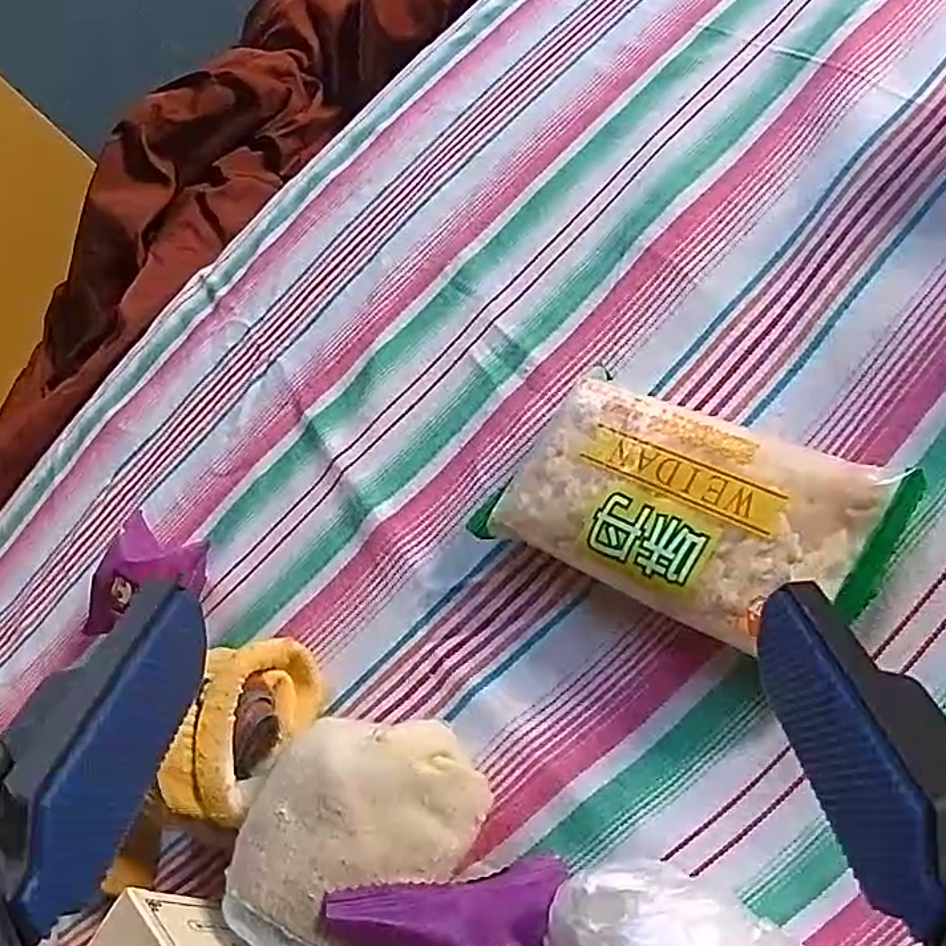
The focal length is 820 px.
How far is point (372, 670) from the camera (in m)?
0.24
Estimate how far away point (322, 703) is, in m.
0.24
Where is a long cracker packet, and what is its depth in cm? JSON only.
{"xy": [692, 514], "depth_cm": 18.6}
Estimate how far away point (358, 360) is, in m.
0.31
